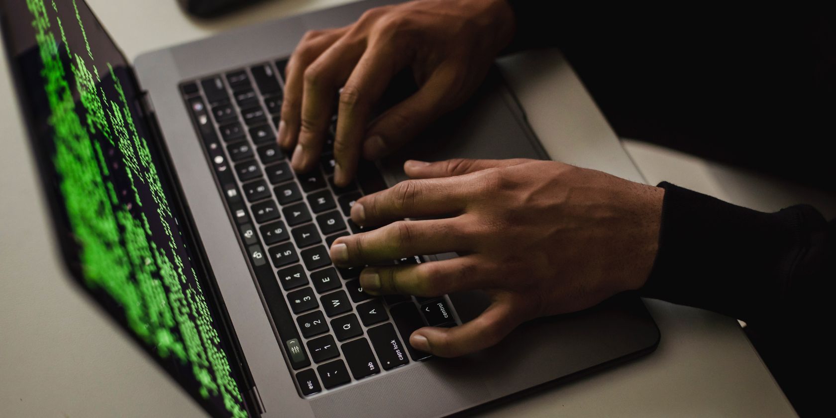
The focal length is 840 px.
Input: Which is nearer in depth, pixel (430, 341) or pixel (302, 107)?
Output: Pixel (430, 341)
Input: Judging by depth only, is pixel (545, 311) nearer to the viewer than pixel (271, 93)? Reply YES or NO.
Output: YES
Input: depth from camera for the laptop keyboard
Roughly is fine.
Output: 63 centimeters
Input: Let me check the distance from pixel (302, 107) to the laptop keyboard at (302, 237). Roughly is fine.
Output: 11 centimeters
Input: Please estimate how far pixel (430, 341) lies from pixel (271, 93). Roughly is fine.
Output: 27 centimeters
